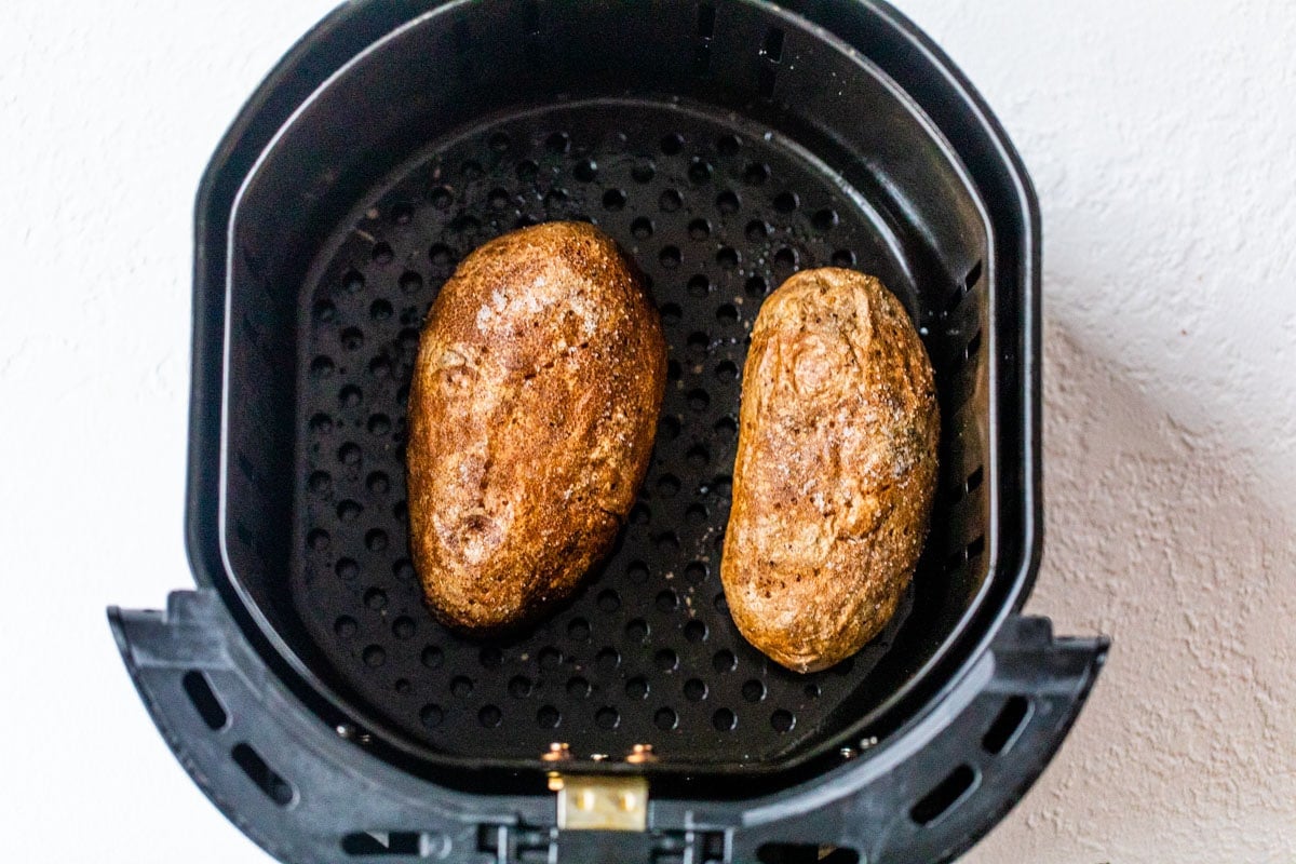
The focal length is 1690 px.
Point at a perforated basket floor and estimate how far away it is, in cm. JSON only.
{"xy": [675, 527], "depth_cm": 53.8}
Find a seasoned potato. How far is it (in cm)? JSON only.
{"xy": [527, 421], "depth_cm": 51.4}
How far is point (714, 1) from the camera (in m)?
0.503
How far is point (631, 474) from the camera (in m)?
0.523
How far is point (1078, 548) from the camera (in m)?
0.566
